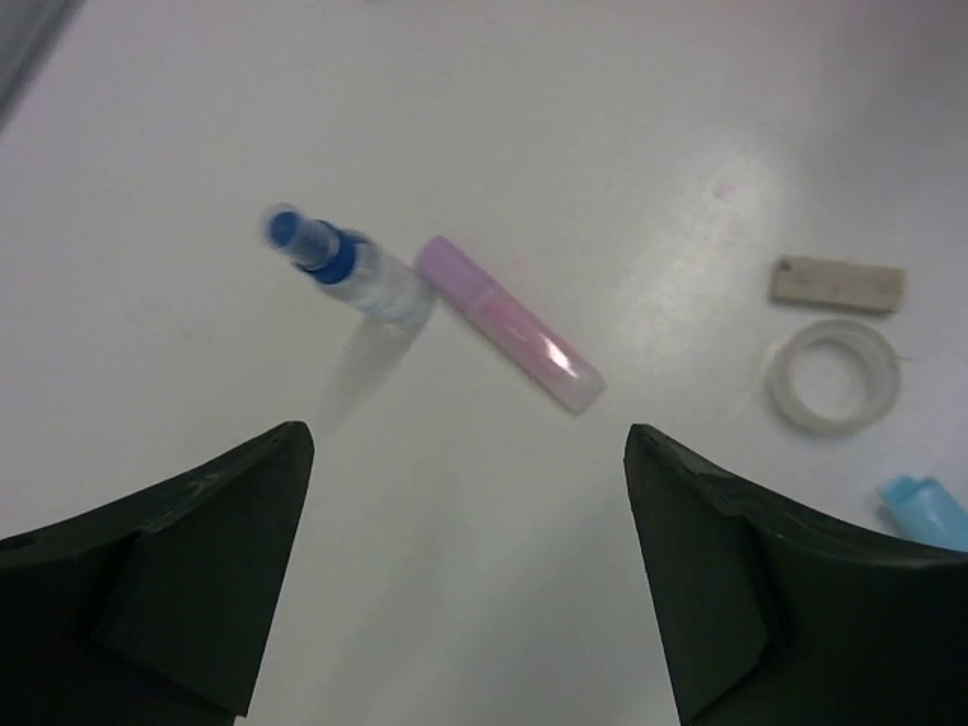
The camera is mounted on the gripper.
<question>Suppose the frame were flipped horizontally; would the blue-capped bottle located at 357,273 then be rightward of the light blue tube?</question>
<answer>Yes.</answer>
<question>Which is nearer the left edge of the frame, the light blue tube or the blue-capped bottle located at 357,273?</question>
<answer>The blue-capped bottle.</answer>
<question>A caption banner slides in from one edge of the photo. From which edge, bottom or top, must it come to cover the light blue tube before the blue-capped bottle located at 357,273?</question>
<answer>Bottom.</answer>
